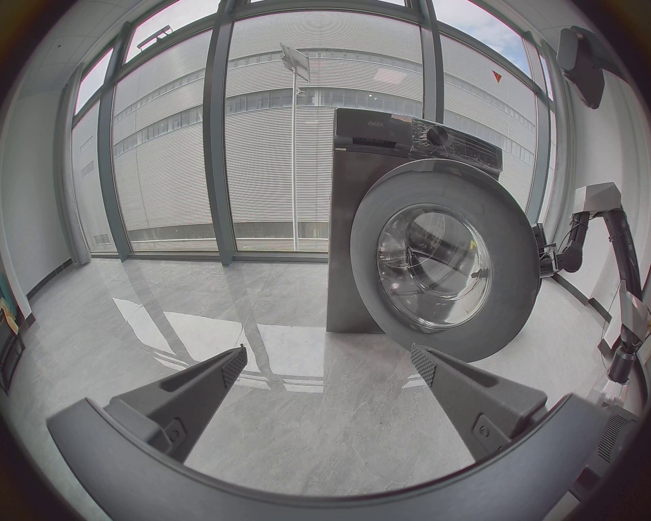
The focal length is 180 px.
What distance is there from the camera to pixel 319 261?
1375 millimetres

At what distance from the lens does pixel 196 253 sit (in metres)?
1.358

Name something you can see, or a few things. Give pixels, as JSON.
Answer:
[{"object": "door", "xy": [441, 257]}]

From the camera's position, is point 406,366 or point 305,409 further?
point 406,366

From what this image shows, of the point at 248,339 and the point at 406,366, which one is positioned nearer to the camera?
the point at 406,366

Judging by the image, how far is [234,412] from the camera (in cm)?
42.5

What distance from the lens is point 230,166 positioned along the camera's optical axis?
1.089m

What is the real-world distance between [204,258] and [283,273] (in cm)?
76.6

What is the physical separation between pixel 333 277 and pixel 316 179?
0.817 meters

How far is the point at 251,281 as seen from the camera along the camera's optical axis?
3.655ft

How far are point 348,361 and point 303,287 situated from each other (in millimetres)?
539

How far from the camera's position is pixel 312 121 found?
37.87 inches

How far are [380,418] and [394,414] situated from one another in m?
0.047

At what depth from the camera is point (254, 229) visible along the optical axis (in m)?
1.319

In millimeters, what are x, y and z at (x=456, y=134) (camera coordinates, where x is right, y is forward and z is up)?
(391, 376, 372)

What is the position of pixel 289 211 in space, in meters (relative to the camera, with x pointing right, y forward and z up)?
(-0.259, 1.253, 0.355)

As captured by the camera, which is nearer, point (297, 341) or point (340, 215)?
point (340, 215)

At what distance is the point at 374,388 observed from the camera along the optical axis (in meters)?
0.529
